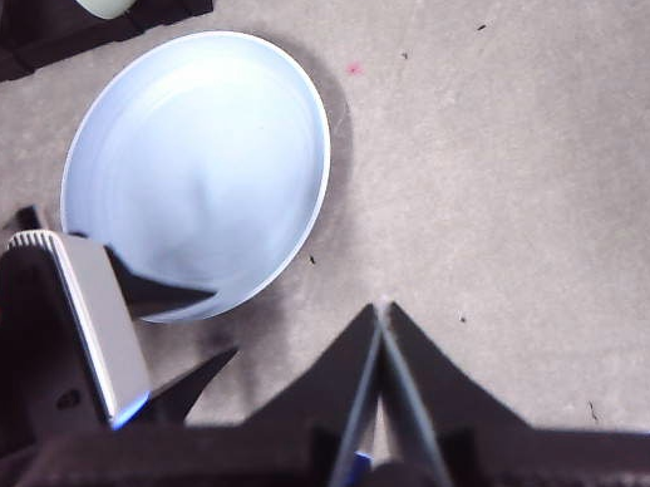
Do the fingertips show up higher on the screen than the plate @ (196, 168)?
No

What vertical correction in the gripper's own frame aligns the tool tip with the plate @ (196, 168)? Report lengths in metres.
0.046 metres down

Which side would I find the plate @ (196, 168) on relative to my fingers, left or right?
Left

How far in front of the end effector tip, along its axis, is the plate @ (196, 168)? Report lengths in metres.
0.267 metres

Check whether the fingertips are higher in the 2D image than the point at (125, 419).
Yes

